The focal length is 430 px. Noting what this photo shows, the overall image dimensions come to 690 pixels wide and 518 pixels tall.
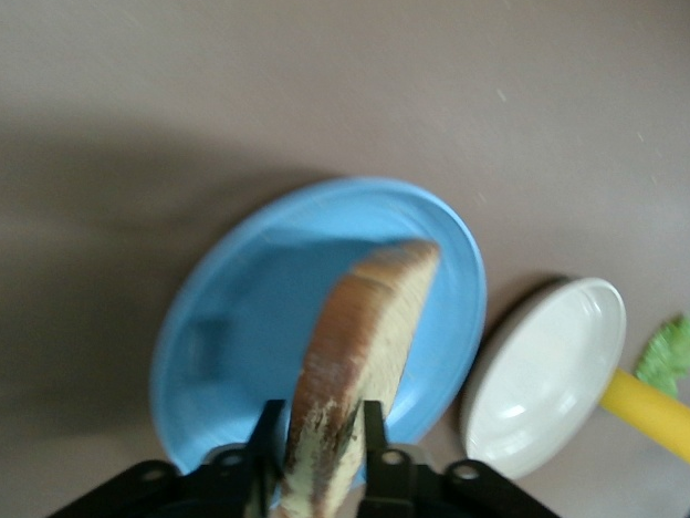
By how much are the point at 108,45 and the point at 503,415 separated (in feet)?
1.33

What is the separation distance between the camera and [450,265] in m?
0.27

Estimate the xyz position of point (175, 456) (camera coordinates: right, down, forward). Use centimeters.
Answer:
(-8.6, 10.0, 21.5)

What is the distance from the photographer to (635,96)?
33.3 centimetres

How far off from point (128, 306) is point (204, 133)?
0.279ft

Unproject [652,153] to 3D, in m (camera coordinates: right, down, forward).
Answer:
(0.275, -0.094, 0.376)

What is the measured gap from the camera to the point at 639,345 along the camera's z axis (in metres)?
0.52

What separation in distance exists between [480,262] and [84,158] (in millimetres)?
220

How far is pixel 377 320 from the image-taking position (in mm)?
149

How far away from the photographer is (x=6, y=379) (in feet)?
0.59

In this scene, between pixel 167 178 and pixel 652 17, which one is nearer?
pixel 167 178

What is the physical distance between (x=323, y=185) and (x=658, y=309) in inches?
19.43

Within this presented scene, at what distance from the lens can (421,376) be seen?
307 mm

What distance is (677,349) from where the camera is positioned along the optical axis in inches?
22.30

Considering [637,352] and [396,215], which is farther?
[637,352]

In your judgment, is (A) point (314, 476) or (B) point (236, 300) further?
(B) point (236, 300)

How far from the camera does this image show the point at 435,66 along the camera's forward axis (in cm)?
23.3

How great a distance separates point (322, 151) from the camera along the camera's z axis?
217 millimetres

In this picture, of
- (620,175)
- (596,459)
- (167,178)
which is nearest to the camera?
(167,178)

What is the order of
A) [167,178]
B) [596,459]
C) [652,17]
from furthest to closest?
[596,459], [652,17], [167,178]

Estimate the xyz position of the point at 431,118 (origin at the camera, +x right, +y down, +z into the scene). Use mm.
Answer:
(49, -80, 244)

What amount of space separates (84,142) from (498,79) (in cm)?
22.3

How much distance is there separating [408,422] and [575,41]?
0.28 meters
